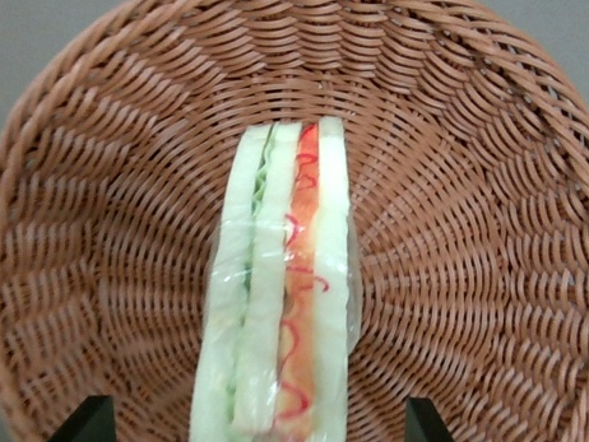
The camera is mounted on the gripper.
<question>need distance the basket seen at (501, 190) to point (242, 3)
(in centimetres) Number only.</question>
<answer>15.0</answer>
<question>How much distance separates the camera from the sandwich seen at (276, 317)? (in centimetres) Number only.</question>
<answer>16.5</answer>
<question>Find the distance between point (366, 229) and the camera. (in centimetres) Number only.</question>
<answer>25.1</answer>
<question>What's the camera's distance to point (269, 68)? (in centimetres) Number only.</question>
<answer>24.4</answer>
<question>Find the distance between point (383, 143) and the sandwich seen at (276, 317). (in centimetres) Number only.</question>
<answer>11.9</answer>
<question>Along the viewing direction, how far away is the basket seen at (501, 190)? (in centimetres) Number only.</question>
<answer>24.6</answer>
<question>If I'm looking through this camera, how far away is point (518, 278)? (in centimetres) Number only.</question>
<answer>25.0</answer>
